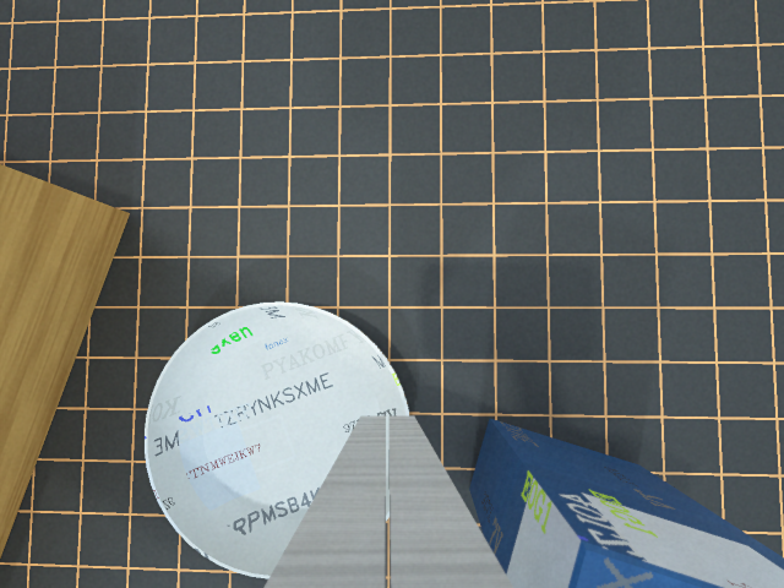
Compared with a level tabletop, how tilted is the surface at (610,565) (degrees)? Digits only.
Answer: 1
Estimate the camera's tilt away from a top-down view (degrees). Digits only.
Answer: 5
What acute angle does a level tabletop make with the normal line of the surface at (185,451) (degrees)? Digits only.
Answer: 47
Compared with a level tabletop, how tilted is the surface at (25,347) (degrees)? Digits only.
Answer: 90
